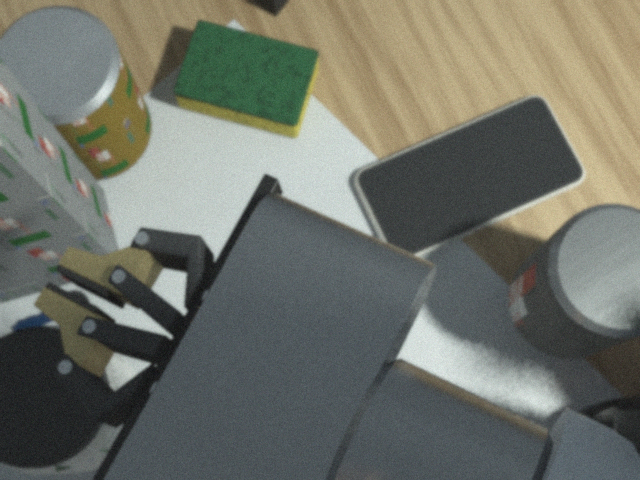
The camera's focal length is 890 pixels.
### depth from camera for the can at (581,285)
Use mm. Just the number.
471

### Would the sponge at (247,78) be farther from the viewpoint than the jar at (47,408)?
yep

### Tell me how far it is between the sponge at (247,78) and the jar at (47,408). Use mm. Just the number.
249

